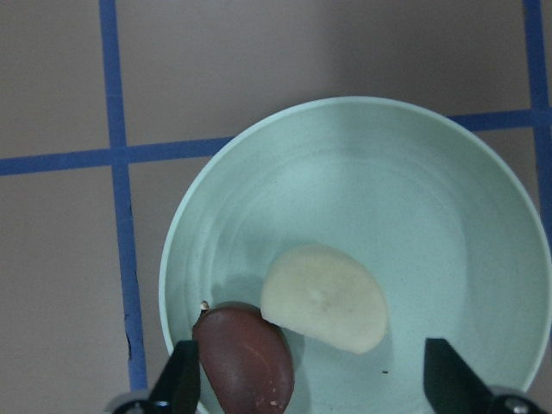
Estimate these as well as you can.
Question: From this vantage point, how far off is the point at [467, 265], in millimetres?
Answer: It's roughly 221 millimetres from the lens.

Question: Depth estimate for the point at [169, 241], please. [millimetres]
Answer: Estimated at 203 millimetres.

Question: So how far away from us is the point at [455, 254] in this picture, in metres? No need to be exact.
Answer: Roughly 0.22 metres from the viewpoint.

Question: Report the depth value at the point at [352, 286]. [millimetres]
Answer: I'd say 189 millimetres.

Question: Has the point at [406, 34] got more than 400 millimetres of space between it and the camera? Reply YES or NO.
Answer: NO

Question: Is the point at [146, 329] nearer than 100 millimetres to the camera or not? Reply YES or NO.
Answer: NO

